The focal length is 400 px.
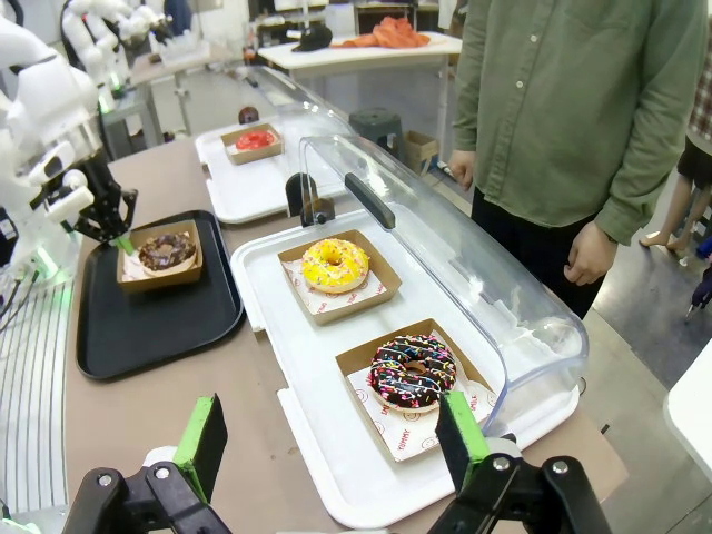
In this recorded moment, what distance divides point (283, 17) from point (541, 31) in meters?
3.423

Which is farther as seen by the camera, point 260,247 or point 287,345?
point 260,247

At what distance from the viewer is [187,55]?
79.08 inches

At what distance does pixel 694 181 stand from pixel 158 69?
277.8 centimetres

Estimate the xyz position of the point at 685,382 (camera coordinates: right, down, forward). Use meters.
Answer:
(0.450, 0.146, 0.404)

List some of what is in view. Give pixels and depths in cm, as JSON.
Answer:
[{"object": "red donut", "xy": [254, 138], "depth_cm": 90.7}, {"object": "yellow donut", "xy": [335, 264], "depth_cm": 56.9}]

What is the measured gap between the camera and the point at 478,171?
690 millimetres

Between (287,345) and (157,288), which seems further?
(157,288)

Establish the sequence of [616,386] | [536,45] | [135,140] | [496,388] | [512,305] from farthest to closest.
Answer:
[135,140] → [616,386] → [536,45] → [496,388] → [512,305]

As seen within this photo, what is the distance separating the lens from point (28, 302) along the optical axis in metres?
0.760

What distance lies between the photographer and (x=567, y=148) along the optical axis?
0.496 meters

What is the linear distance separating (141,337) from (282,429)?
25.7cm

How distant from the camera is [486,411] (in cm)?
39.3

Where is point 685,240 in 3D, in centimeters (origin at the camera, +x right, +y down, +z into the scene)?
(163.9, -17.0, 152.2)

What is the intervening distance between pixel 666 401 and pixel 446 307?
33.5 cm

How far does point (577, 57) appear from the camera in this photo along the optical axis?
0.414 metres

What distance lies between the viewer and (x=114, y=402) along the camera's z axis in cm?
43.1

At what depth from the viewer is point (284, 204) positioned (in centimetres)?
69.9
